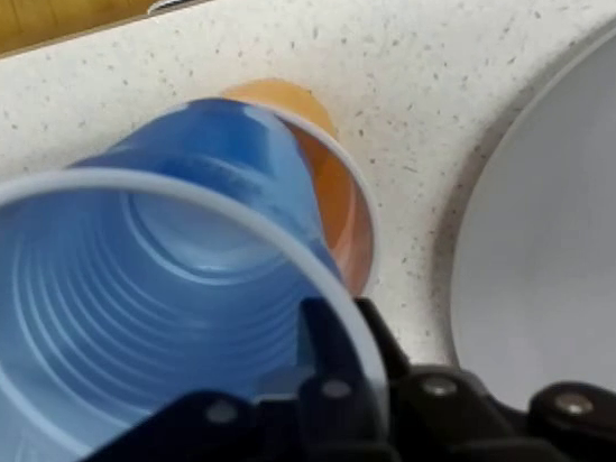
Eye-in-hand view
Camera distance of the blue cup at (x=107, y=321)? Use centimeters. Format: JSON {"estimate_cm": 21.1}
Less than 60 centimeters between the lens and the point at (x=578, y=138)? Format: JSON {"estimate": true}
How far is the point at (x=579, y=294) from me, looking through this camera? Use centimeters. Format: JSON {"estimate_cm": 38.1}
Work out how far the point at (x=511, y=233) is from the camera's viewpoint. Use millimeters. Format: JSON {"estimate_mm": 370}
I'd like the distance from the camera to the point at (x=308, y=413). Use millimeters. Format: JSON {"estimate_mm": 122}
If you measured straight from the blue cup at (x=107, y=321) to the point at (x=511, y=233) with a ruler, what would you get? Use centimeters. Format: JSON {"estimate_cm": 21.2}
